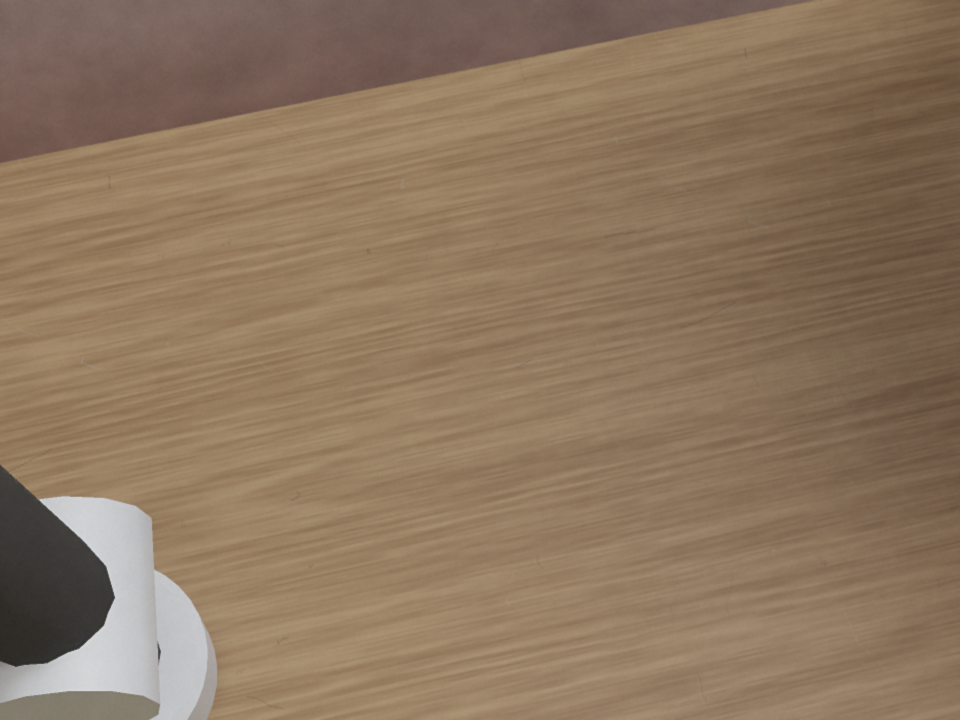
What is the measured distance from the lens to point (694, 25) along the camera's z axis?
2.800 feet

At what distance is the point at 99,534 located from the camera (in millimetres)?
623

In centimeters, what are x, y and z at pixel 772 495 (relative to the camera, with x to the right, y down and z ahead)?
(12.5, 5.8, 75.2)

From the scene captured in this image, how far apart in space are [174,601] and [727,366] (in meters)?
0.261

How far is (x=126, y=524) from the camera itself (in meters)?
0.633

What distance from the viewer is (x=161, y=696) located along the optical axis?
0.681 metres

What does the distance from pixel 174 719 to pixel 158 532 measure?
9.6 centimetres

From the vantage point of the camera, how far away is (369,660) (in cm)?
72.3

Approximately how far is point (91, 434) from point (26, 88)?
264 mm

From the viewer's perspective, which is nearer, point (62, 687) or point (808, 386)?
point (62, 687)

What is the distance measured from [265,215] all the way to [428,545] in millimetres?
177

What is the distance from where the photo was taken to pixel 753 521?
2.450ft

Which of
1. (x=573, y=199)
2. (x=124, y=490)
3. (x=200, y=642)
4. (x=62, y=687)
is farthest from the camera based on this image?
(x=573, y=199)

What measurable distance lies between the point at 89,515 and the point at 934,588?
0.348 m

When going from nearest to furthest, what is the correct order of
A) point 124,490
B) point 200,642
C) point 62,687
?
point 62,687 < point 200,642 < point 124,490

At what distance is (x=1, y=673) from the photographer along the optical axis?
1.973 feet

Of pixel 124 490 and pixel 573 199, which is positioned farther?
pixel 573 199

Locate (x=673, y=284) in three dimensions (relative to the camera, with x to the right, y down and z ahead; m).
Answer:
(0.087, -0.034, 0.794)

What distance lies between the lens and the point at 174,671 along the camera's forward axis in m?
0.685

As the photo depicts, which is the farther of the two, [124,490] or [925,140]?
[925,140]

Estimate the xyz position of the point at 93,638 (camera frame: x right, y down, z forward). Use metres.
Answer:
(-0.133, 0.096, 0.606)

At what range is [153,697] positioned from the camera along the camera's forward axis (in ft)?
2.031

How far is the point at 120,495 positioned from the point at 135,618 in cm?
14.1
